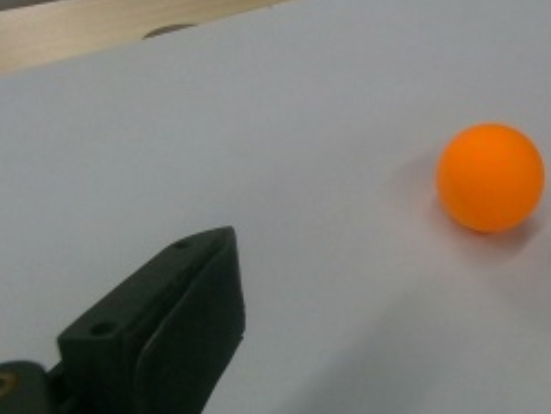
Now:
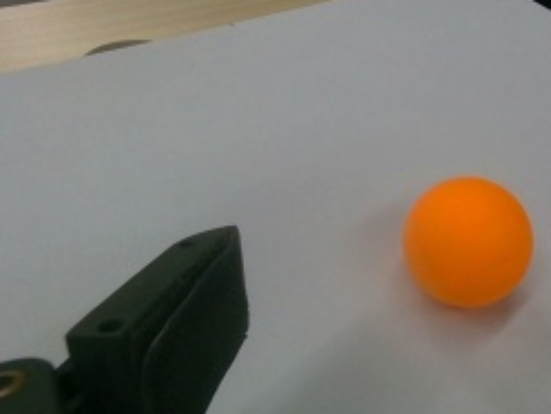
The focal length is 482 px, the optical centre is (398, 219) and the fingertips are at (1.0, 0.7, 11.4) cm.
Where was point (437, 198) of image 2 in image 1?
[464, 142]
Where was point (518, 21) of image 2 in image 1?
out of view
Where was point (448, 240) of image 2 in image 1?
[474, 174]
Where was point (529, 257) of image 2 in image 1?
[542, 190]
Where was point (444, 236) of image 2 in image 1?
[471, 171]
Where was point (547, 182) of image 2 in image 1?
out of view
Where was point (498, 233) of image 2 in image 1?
[516, 170]
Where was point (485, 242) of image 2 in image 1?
[506, 174]
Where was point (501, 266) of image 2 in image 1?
[518, 197]
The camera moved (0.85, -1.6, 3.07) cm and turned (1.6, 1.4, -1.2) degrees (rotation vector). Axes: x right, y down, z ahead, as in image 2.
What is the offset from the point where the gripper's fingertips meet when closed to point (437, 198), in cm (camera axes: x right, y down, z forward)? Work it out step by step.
In image 1: (464, 142)
Lens distortion: small
Without the rotation = (464, 142) rotated by (-1.6, -1.4, 1.2) degrees = (453, 157)
Parallax in y = 157 − 198 = -41 px
Pixels from centre = 157 − 219 = -62 px
Depth = (focal length × move down − pixels from centre × move ahead) / parallax = (482 × (-1.6) − (-62) × 3.07) / (-41) = (-771.2 − (-190.34)) / (-41) = -580.86 / (-41) = 14.2 cm
Right of the camera = (x − centre x) × depth / focal length = (437 − 398) × 14.2 / 482 = 1.1 cm
Down from the camera = (y − centre y) × depth / focal length = (198 − 219) × 14.2 / 482 = -0.6 cm
Offset = (right, down, depth) − fingertips = (1.1, -0.6, 14.2) − (1.0, 0.7, 11.4) = (0.1, -1.3, 2.8) cm
Between the fingers? no
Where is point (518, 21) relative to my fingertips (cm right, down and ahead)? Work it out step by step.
In image 1: out of view, so can't triangulate
Estimated depth ≈ 31.6 cm
Right of the camera = (x − centre x) × depth / focal length = (518 − 398) × 31.6 / 482 = 7.9 cm
Down from the camera = (y − centre y) × depth / focal length = (21 − 219) × 31.6 / 482 = -13.0 cm
Offset = (right, down, depth) − fingertips = (7.9, -13.0, 31.6) − (1.0, 0.7, 11.4) = (6.9, -13.7, 20.2) cm
Between the fingers? no
